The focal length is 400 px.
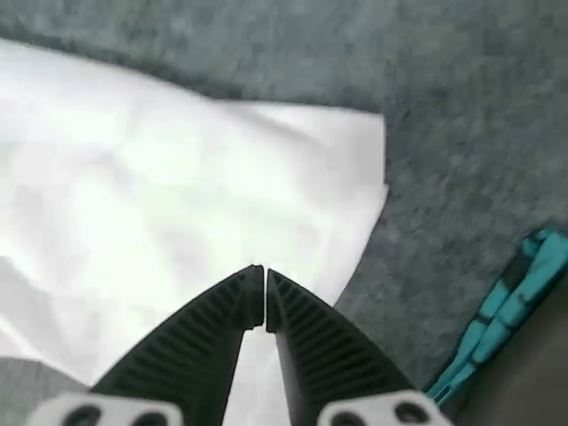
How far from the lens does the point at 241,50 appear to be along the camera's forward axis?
0.156 m

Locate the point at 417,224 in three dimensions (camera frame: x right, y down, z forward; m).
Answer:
(0.057, 0.005, 0.182)

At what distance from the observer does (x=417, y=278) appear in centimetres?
19.1

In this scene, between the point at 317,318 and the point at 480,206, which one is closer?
the point at 317,318

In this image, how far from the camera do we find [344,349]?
3.70 inches

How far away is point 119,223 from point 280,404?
0.416 feet

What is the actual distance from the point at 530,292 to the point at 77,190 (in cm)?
20.4

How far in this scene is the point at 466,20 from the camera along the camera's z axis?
15.5 centimetres

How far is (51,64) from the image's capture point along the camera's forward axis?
15.7 centimetres

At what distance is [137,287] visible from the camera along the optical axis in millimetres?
190

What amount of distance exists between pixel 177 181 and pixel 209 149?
2.0 centimetres

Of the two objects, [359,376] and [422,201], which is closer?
[359,376]

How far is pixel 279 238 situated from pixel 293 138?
46mm

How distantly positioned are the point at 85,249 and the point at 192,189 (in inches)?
2.27

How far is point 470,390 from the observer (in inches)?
7.30

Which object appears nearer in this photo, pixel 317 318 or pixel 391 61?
pixel 317 318

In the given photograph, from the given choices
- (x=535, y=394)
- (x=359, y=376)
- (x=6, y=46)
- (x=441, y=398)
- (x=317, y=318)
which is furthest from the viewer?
(x=441, y=398)

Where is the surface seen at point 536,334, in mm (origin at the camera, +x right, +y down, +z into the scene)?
(104, 51, 171)

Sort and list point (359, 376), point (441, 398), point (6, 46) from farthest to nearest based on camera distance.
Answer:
point (441, 398) > point (6, 46) > point (359, 376)

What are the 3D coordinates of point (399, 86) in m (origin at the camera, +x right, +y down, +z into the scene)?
(0.043, -0.051, 0.162)

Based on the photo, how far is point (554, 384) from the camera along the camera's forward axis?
17.4 cm

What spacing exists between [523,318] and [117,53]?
0.667 feet

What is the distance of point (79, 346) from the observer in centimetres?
20.0
